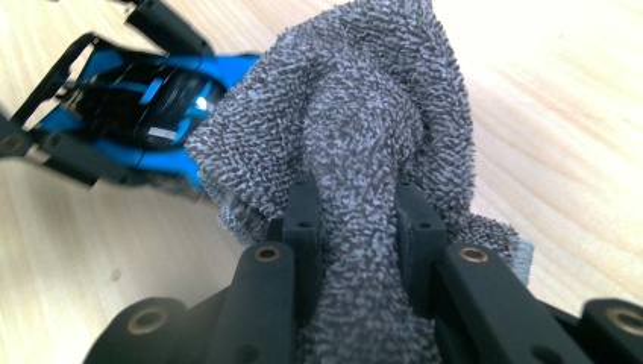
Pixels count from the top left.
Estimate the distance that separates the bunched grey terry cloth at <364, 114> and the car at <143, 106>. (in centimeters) 9.7
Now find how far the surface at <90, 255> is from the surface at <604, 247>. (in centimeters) 27.2
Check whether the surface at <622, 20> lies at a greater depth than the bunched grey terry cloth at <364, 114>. Yes.
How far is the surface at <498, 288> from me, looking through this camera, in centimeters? 5.7
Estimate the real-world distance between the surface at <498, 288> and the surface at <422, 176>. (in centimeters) 4.5
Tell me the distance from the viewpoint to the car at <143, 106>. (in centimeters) 13.6
